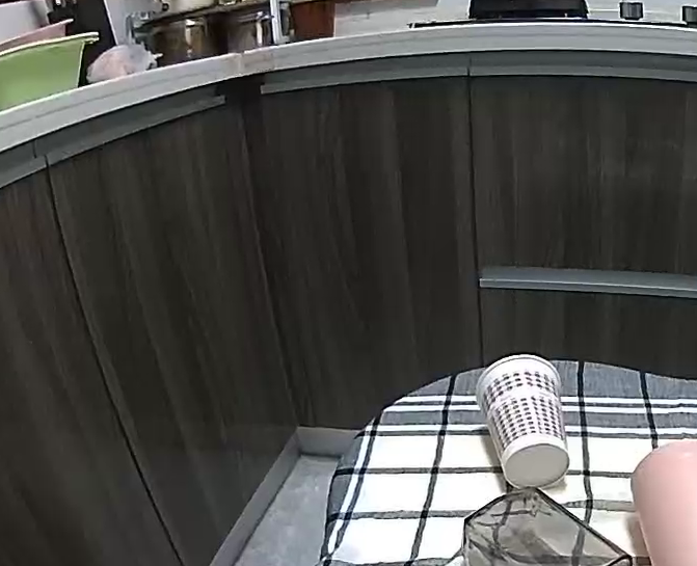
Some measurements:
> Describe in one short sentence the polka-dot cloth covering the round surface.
The cloth on the round surface isn't polka-dot; it has a black, white and grey checked pattern.
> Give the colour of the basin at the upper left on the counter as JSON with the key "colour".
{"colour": "green"}
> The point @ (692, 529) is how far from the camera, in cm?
31.4 cm.
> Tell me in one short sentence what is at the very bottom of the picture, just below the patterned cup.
It is a clear, smoky-tinted container with angular edges.
